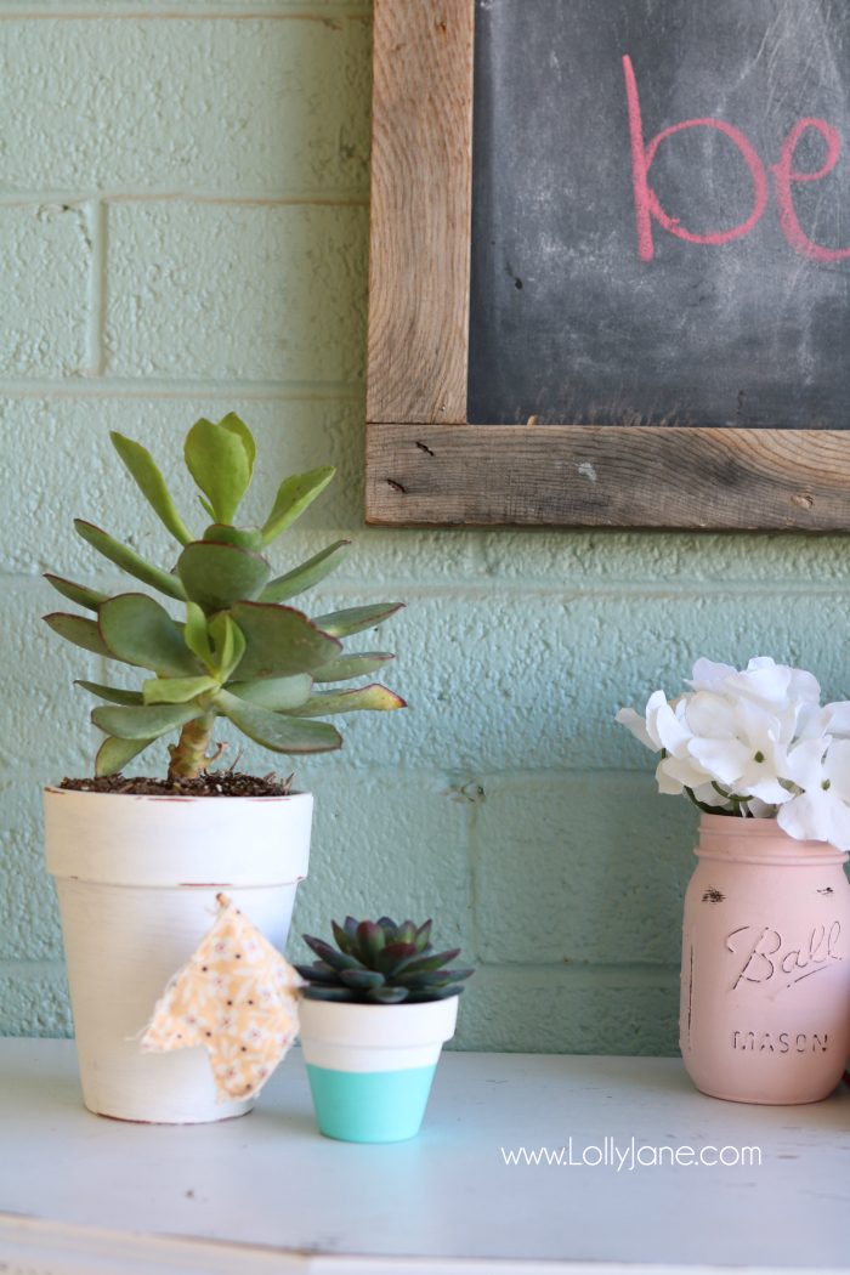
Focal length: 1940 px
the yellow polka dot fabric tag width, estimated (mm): 60
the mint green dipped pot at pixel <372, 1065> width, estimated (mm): 72
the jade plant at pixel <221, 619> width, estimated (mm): 153
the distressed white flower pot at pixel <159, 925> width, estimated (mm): 102
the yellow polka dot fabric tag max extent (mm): 86
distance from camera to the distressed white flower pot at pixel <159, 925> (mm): 868
